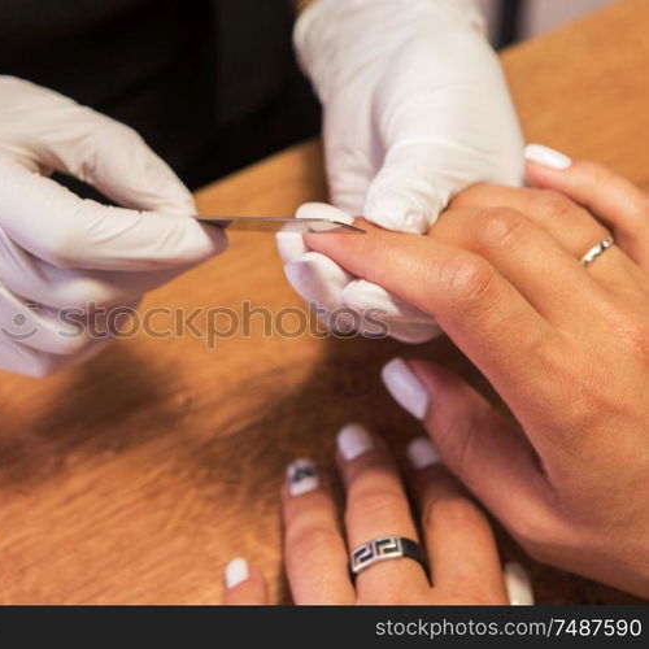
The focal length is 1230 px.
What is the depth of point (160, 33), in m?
0.49
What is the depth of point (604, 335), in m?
0.37
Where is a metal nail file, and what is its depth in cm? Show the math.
Pixel: (278, 223)
Edge pixels: (194, 217), (365, 231)
Size in the image = sqrt((365 - 194)^2 + (231 - 217)^2) = 172 px
True size: about 5.4 cm
Depth = focal length * true size / size in the image = 1230 * 5.4 / 172 = 38.6 cm
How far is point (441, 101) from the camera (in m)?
0.42
